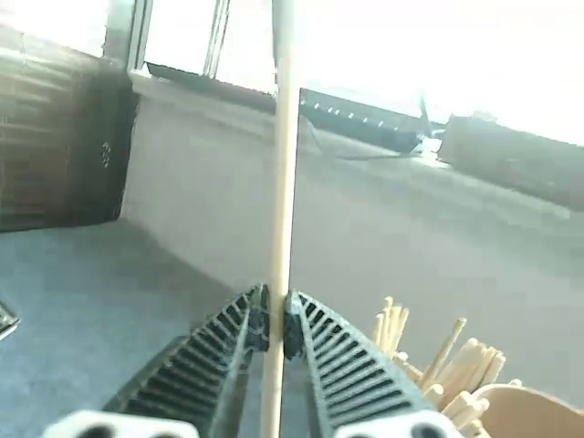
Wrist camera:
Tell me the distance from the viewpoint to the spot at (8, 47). 56.3 cm.
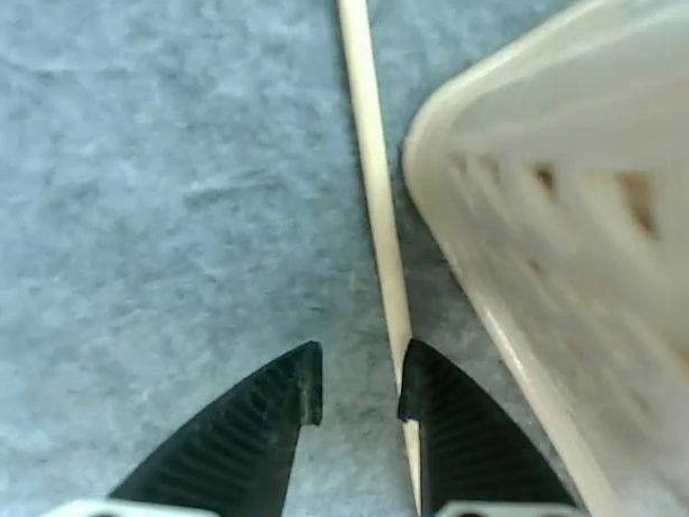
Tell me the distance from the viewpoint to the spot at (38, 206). 11.2 cm.
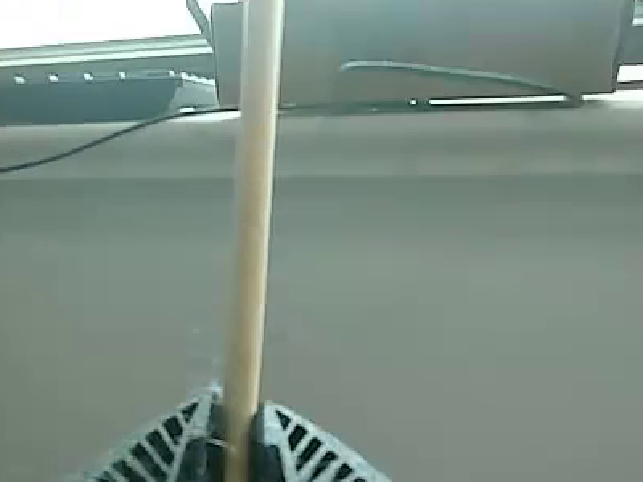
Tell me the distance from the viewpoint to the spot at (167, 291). 41.7 cm.
